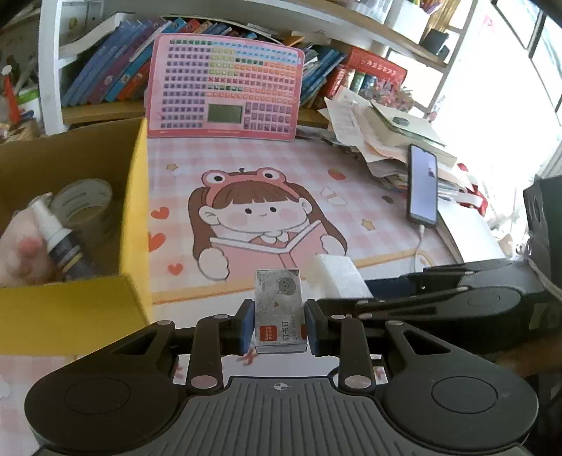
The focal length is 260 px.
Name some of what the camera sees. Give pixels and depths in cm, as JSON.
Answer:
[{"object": "small spray bottle", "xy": [58, 242], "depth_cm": 16.5}, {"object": "small grey staple box", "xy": [279, 309], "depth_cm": 14.9}, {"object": "pink keyboard-like toy board", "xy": [225, 88], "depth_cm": 44.6}, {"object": "phone", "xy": [423, 186], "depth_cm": 44.6}, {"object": "charger block", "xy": [337, 275], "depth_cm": 20.7}, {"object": "cartoon desk mat", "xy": [267, 210], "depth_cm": 37.0}]

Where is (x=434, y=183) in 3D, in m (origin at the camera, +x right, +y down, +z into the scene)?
(0.304, -0.116, 0.453)

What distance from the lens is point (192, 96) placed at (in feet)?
1.403

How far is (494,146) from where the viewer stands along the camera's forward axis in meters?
1.138

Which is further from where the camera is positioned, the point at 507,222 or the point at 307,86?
the point at 507,222

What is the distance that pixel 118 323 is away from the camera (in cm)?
15.1

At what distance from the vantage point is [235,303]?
0.851ft

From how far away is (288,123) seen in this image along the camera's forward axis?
52.9 cm

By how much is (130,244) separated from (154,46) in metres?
0.448

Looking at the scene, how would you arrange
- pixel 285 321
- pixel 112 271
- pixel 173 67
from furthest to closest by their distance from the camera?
pixel 173 67
pixel 112 271
pixel 285 321

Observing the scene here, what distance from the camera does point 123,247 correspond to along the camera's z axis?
0.130 meters

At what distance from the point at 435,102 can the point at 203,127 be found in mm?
632

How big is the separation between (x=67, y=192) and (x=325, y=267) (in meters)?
0.308

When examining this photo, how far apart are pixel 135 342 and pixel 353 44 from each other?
3.074 ft

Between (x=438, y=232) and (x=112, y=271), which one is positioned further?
(x=438, y=232)

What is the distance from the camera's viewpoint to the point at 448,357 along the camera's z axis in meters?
0.062

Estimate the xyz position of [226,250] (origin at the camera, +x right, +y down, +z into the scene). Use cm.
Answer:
(-6.5, 1.0, 30.4)

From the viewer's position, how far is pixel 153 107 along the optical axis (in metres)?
0.405
